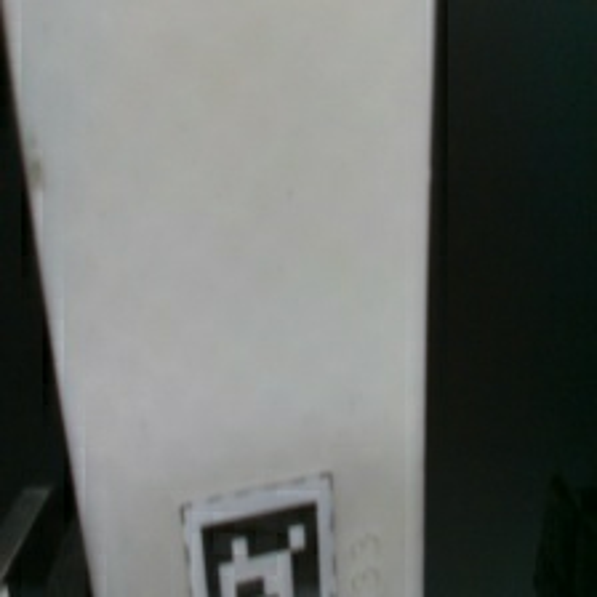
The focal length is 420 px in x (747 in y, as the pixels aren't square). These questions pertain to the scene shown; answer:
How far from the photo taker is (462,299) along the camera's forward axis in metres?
0.226

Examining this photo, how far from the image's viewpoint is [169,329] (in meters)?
0.073

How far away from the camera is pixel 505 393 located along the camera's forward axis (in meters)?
0.234

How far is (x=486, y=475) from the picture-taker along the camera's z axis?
9.52 inches

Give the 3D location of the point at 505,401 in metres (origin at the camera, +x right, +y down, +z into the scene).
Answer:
(0.112, 0.034, 0.235)

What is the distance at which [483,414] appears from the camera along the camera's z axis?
0.235 m

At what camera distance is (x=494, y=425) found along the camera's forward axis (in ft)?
0.777

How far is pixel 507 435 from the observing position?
0.782ft

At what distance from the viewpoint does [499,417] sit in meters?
0.236

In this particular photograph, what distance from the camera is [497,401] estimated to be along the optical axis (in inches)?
9.23
